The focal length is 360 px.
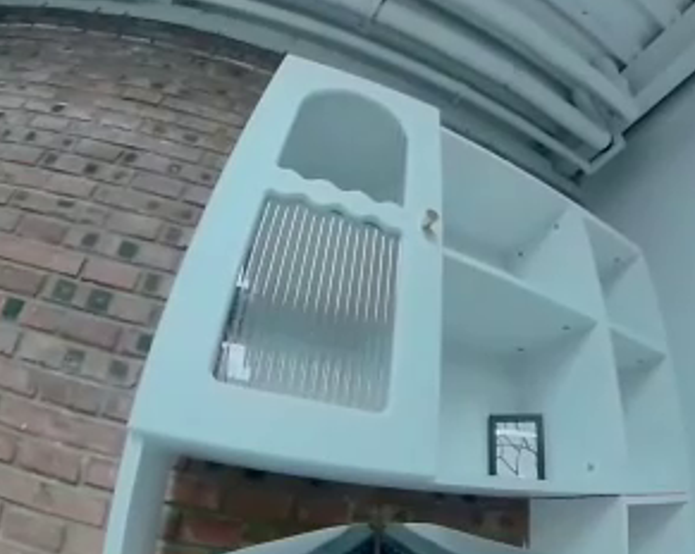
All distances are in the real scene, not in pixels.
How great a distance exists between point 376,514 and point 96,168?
93.7 cm

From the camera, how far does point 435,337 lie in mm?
399

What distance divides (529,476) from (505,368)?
0.830 ft

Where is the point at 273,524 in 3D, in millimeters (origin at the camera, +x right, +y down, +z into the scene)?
(-129, 403, 502)

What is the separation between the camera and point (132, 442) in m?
0.267

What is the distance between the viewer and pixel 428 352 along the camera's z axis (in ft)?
1.271

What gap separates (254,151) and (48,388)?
19.95 inches

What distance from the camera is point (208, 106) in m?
0.948

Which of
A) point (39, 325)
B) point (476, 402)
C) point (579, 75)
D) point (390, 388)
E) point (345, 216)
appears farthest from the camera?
point (579, 75)

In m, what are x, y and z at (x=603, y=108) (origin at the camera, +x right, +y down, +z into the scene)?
(1.058, -0.761, 1.311)

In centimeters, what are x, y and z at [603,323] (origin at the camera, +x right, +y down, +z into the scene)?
(49.2, 7.3, 60.1)

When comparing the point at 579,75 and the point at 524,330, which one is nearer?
the point at 524,330

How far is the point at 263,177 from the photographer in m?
0.442

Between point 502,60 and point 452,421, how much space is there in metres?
1.151

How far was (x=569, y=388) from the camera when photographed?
1.990 ft

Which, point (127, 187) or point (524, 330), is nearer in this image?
point (524, 330)

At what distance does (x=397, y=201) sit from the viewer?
509mm

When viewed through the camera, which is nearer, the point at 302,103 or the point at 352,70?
the point at 302,103

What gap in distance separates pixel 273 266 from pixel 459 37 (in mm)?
1105

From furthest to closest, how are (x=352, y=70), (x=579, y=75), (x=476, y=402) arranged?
(x=352, y=70)
(x=579, y=75)
(x=476, y=402)

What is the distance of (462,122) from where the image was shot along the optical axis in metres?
1.395

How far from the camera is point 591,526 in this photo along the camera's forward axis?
44.1 cm

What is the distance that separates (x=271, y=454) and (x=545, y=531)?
605mm
